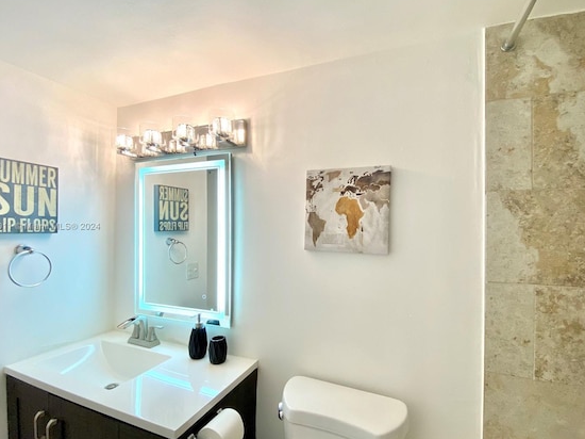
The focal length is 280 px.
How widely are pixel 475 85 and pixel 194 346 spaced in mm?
1739

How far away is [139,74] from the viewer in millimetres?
1486

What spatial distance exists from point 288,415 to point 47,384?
103 cm

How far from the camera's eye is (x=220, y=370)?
4.43ft

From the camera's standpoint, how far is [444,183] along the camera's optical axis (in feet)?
3.69

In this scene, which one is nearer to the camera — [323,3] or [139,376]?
[323,3]

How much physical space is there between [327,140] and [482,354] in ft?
3.60

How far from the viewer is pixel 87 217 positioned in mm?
1727

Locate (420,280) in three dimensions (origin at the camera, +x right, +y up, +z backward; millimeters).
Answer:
(536, -256, -1147)

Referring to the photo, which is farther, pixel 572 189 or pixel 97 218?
pixel 97 218

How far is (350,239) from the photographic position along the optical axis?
4.10 feet

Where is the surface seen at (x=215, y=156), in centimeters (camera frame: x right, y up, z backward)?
(-41, 34, -155)

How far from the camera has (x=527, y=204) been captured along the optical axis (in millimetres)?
991

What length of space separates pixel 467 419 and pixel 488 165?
994 millimetres

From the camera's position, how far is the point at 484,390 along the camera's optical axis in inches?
40.0

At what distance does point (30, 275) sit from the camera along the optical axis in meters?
1.47

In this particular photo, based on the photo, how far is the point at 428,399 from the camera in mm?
1122

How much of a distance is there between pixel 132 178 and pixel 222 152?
69 cm

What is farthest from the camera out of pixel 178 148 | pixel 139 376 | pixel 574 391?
pixel 178 148

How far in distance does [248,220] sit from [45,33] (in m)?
1.10

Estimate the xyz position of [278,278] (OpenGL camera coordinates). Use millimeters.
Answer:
(-68, -297, -1408)

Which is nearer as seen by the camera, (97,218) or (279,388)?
(279,388)

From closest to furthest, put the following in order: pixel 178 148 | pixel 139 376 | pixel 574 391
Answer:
pixel 574 391 < pixel 139 376 < pixel 178 148
